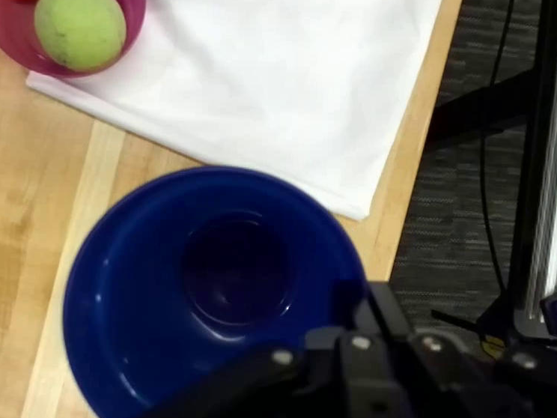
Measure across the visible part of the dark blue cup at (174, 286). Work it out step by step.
Actual span ≈ 9.6 cm
Endpoints: (64, 335), (332, 217)
Span in the image = √((332 − 64)² + (335 − 217)²) = 293 px
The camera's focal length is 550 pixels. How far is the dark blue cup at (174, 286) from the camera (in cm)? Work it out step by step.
Distance = focal length × actual span / span in the image = 550 × 9.6 / 293 = 18.0 cm
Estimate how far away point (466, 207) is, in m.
1.644
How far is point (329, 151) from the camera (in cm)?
48.4
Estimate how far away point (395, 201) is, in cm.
50.2
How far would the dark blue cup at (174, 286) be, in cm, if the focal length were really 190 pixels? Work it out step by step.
Distance = focal length × actual span / span in the image = 190 × 9.6 / 293 = 6.2 cm
